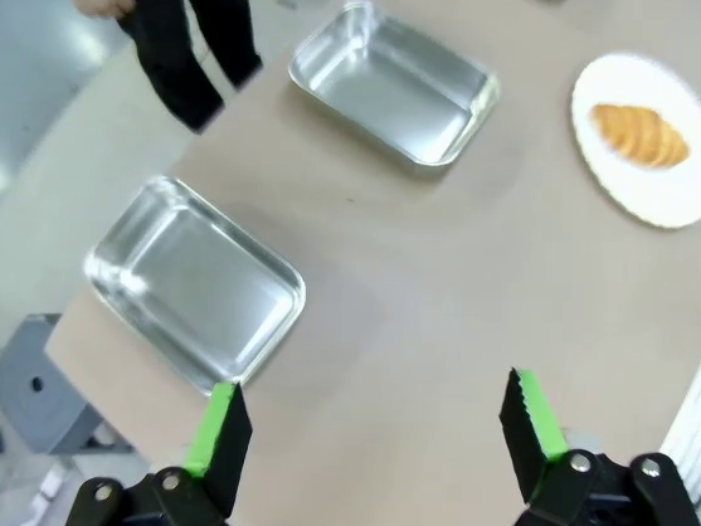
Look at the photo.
* **3D dist the point at (465, 320) to the point at (441, 391):** 3 inches
* **the point at (74, 258) depth from viewpoint:** 50 inches
* **measured depth of the point at (441, 391):** 16 inches
